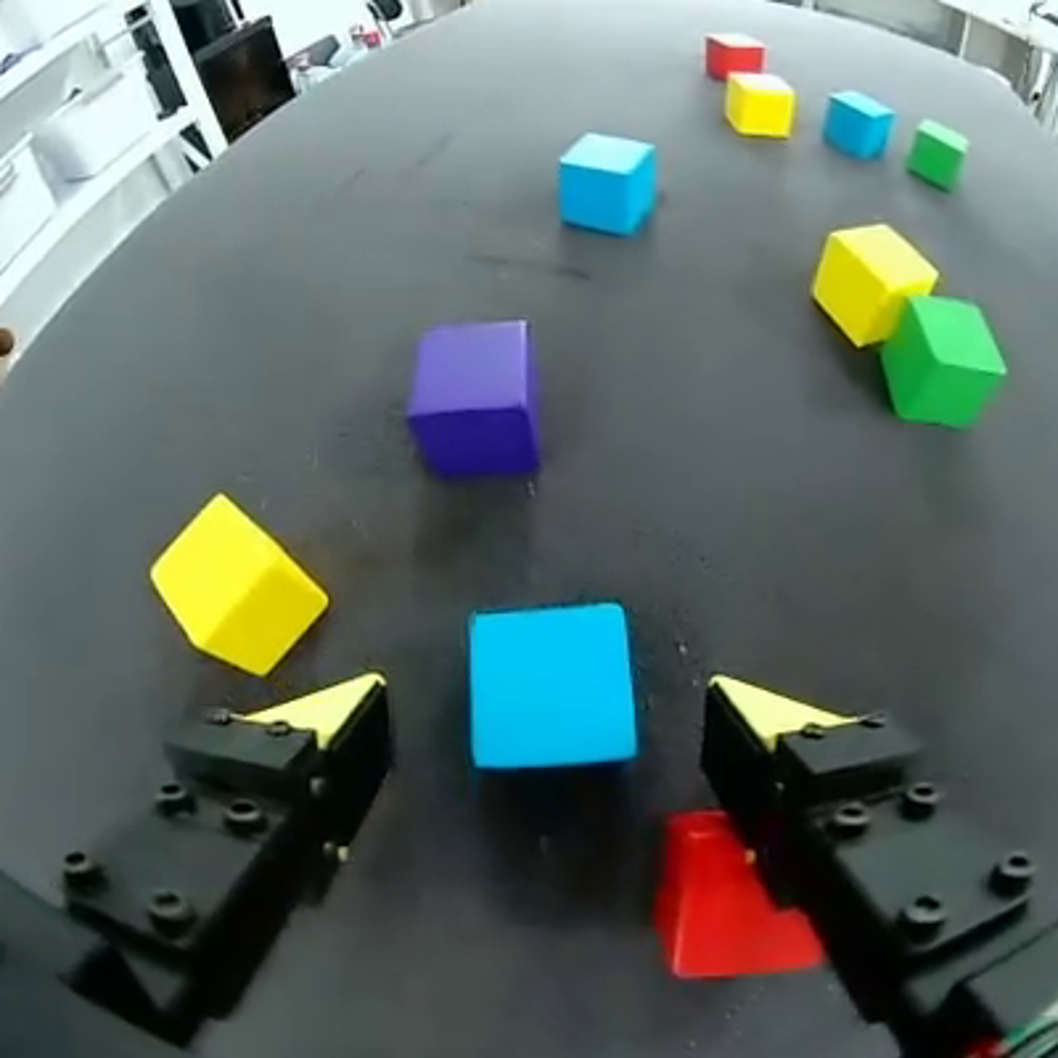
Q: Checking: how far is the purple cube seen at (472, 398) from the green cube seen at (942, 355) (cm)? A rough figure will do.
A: 13 cm
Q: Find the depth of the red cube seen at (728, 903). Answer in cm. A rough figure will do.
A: 7 cm
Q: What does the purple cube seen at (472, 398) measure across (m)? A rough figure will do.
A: 0.03 m
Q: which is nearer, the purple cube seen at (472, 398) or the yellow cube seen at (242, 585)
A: The yellow cube
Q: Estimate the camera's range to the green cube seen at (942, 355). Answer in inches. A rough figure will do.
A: 5 in
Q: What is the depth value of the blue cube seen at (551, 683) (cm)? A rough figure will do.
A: 10 cm
